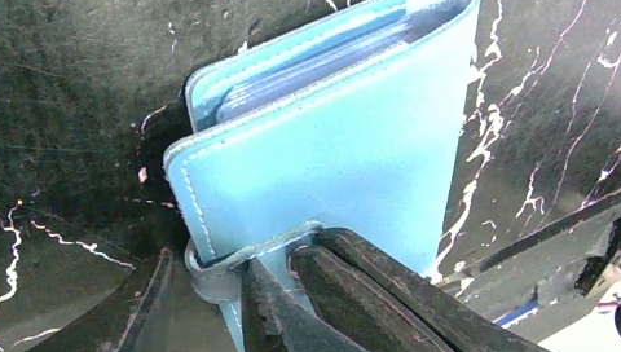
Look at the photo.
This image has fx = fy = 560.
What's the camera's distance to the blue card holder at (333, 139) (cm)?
around 13.1 cm
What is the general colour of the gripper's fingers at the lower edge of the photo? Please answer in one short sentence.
The gripper's fingers are dark, close to black.
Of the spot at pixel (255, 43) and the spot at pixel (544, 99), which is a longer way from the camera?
the spot at pixel (544, 99)
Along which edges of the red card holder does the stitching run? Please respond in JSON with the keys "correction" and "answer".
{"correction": "The card holder is light blue, not red.", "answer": "The stitching is visible near its outer edges."}
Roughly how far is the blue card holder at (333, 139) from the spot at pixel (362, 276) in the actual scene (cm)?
around 3.3 cm
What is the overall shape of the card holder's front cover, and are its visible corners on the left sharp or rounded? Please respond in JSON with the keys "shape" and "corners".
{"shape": "rectangular", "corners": "rounded"}
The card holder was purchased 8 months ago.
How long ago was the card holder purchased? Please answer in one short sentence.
The card holder was purchased 8 months ago.
